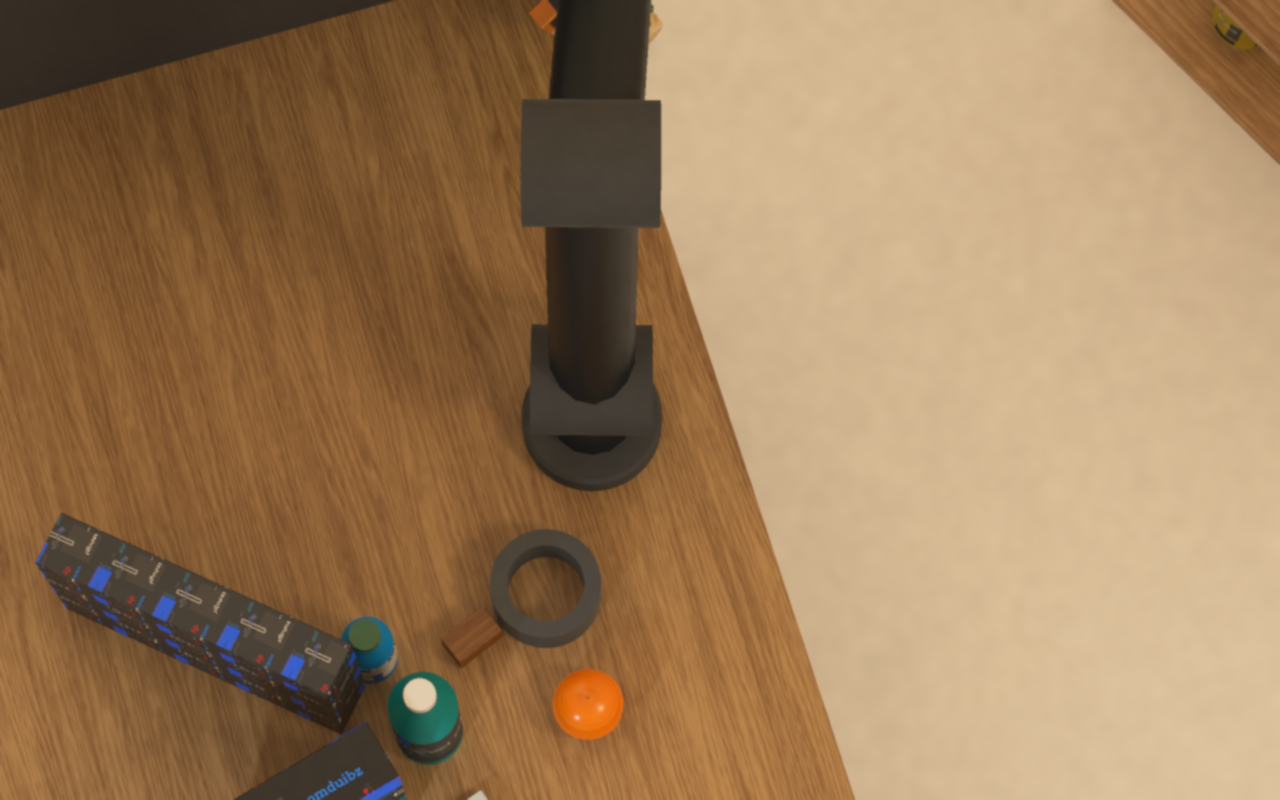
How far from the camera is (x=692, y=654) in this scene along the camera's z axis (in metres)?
3.234

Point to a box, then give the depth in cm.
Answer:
[202,623], 304.0 cm

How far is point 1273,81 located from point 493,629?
62.78 inches

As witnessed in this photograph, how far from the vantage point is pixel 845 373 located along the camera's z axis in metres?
4.189

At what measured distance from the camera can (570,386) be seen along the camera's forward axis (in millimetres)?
3081

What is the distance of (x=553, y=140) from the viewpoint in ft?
8.875

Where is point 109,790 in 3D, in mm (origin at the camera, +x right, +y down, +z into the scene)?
(-515, 379, 3188)

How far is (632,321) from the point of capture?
3000mm

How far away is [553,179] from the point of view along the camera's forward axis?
2.705 m

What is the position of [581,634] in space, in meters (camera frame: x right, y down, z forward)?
(-0.058, 0.231, 3.233)

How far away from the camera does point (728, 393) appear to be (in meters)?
4.180

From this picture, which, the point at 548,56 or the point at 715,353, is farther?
the point at 715,353

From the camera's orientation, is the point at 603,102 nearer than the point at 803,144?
Yes

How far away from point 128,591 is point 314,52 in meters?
0.665

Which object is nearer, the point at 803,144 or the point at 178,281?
the point at 178,281

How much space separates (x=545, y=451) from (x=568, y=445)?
2.4 cm

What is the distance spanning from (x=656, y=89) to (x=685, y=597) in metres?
1.208

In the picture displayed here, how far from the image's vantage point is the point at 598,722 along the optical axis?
3.158 m
